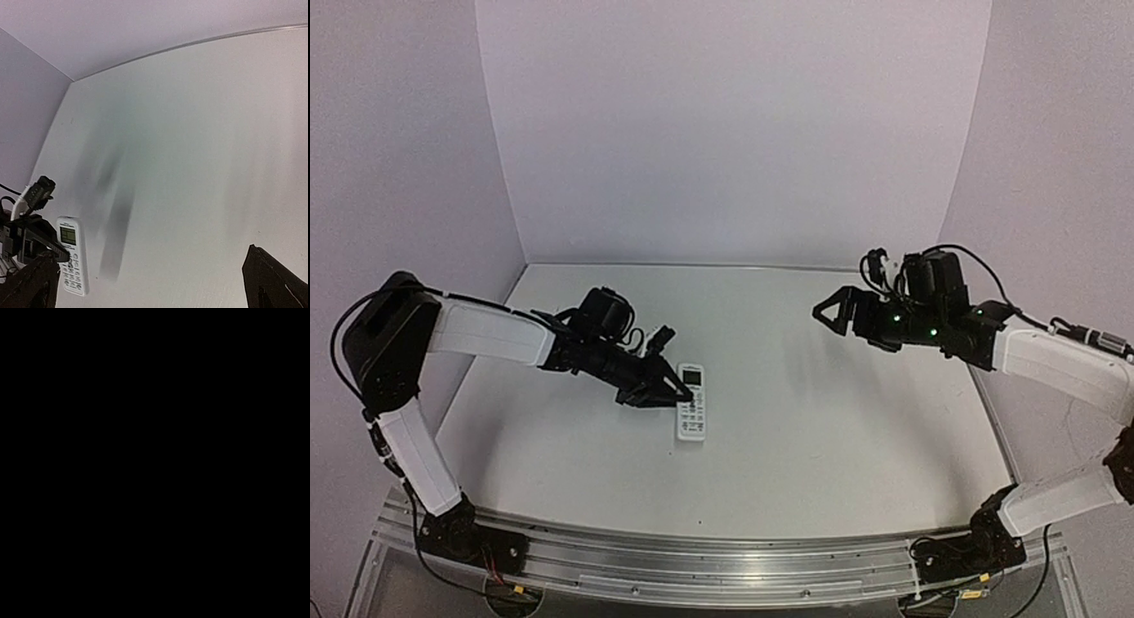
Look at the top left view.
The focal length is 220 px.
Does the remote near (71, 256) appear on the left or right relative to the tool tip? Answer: left
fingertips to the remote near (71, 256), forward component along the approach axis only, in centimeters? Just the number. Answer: 13.3
